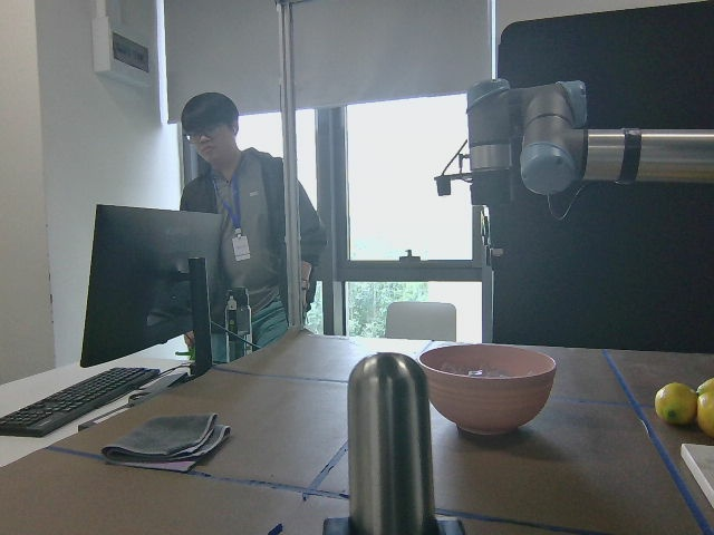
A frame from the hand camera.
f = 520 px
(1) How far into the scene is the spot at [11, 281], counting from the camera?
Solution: I'd estimate 82.4 inches.
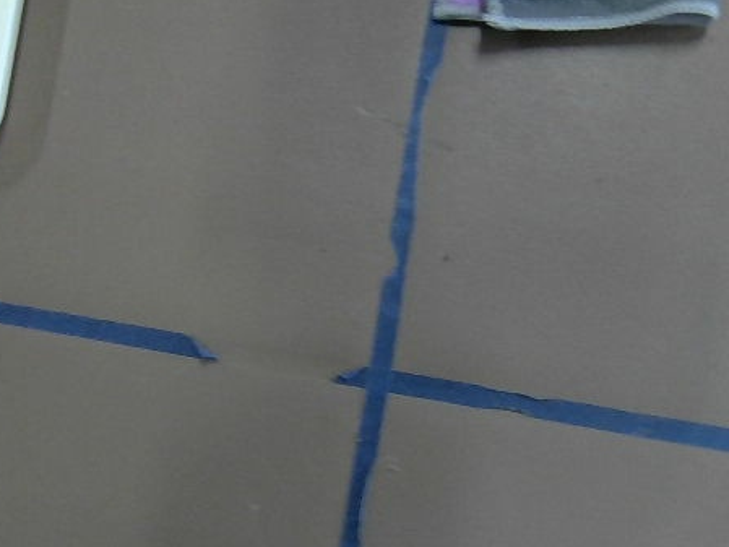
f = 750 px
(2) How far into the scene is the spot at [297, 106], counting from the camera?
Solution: I'd estimate 13.6 inches.
